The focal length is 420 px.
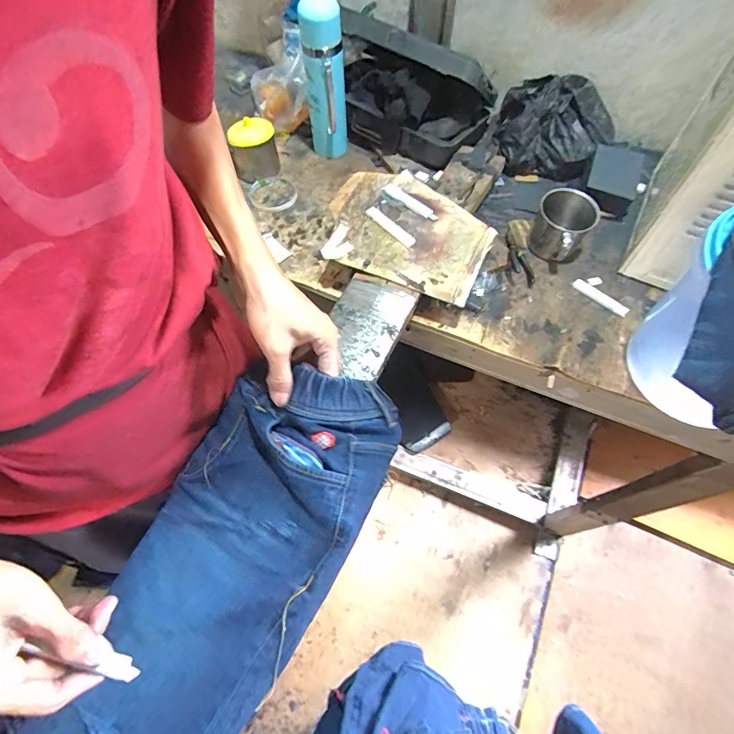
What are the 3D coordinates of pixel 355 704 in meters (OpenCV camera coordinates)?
(-0.021, 0.628, 0.788)

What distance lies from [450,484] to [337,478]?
3.091ft

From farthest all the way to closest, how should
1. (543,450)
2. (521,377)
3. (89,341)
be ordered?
(543,450)
(521,377)
(89,341)

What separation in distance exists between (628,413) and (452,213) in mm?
376

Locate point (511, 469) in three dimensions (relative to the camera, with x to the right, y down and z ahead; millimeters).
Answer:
(449, 318, 1320)

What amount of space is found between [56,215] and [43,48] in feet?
0.236

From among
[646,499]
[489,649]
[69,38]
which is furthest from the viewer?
[489,649]

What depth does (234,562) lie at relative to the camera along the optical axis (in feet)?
1.373

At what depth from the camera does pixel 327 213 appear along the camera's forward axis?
720mm

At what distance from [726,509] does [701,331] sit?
1241mm

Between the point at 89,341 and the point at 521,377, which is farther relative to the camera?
the point at 521,377

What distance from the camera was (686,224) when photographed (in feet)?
1.771

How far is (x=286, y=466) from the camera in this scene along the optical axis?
16.91 inches

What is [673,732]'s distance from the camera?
1.063 m

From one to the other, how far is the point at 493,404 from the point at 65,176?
1.341 meters

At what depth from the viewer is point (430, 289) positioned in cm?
57.3

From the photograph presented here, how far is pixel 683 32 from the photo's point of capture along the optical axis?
0.630 metres

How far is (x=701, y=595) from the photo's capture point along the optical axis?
1182 millimetres

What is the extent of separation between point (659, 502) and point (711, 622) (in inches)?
27.60

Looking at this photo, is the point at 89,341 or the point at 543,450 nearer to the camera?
the point at 89,341

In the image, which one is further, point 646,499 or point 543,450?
point 543,450

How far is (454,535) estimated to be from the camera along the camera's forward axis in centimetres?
126.0

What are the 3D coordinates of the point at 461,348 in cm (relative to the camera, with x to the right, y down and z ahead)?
(14.1, -2.7, 63.1)
